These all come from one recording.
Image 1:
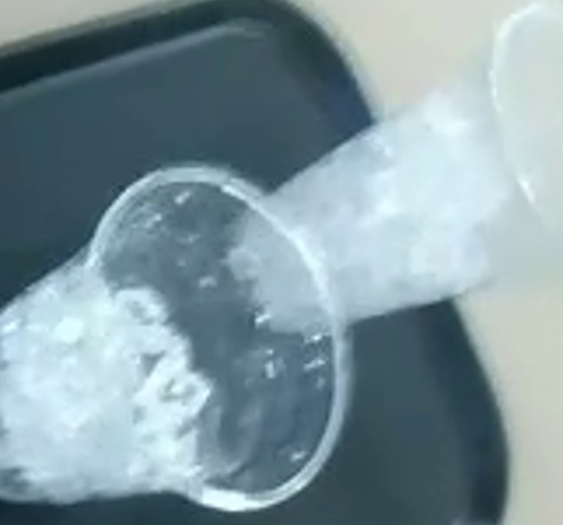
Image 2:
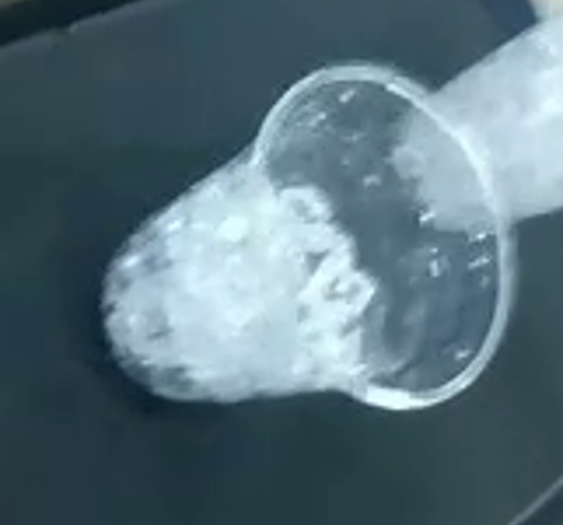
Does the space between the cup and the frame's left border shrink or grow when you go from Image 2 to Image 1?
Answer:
Shrink.
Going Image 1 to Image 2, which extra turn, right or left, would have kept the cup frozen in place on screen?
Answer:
Right.
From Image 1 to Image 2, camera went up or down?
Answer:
Down.
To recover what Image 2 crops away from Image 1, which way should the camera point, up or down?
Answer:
Up.
